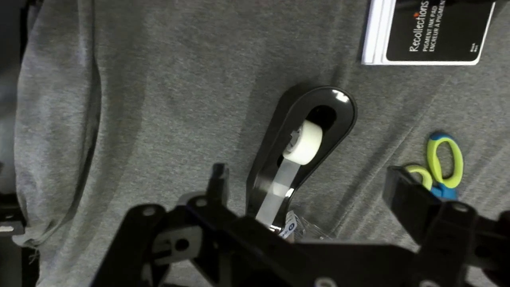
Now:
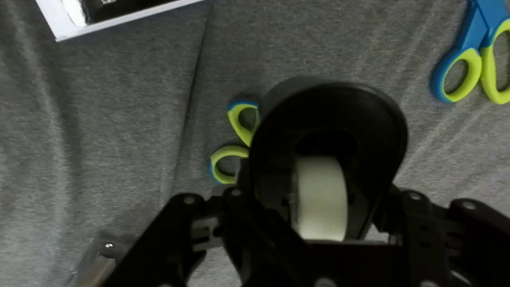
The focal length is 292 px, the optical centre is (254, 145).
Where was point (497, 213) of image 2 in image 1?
on the gripper
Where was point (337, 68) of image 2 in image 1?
[506, 130]
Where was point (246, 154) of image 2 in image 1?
[430, 173]
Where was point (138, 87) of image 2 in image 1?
[383, 107]
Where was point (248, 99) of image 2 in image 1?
[448, 135]
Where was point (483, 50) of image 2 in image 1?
out of view
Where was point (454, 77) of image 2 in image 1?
out of view
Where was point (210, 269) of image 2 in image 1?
hidden
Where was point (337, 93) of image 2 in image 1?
moved
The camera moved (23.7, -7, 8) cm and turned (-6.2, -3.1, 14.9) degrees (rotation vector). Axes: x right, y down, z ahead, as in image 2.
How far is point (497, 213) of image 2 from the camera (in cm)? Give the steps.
Match in image 1: it moves with the camera, so can't triangulate
Depth ≈ 11.1 cm
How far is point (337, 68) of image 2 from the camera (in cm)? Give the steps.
Match in image 1: (506, 130)
Lens distortion: small
Corrected for the turn = (506, 130) rotated by (6.2, 3.1, -14.9) degrees = (524, 25)
Shift in x = 524 - 337 = 187 px
Pixels from centre = 524 - 254 = 270 px
Depth = (focal length × move right - pixels from centre × move ahead) / shift = (292 × 23.7 - 270 × 8) / 187 = (6920.4 - 2160) / 187 = 4760.4 / 187 = 25.5 cm
